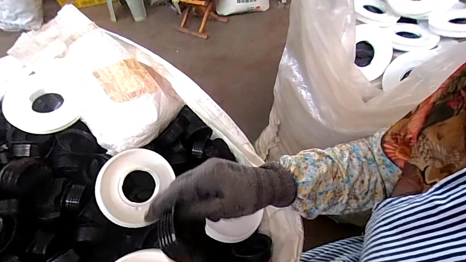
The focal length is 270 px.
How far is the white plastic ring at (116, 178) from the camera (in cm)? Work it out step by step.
Edge pixels: (150, 150), (112, 222)
Real span ≈ 14.0 cm
Span in the image = √((150 − 112)² + (222 − 150)²) = 81 px
Depth = focal length × real span ÷ span in the image = 270 × 14.0 ÷ 81 = 46.7 cm
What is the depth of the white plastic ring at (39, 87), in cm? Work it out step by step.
Edge pixels: (1, 103), (86, 103)
Real span ≈ 16.1 cm
Span in the image = 86 − 1 = 85 px
Depth = focal length × real span ÷ span in the image = 270 × 16.1 ÷ 85 = 51.1 cm
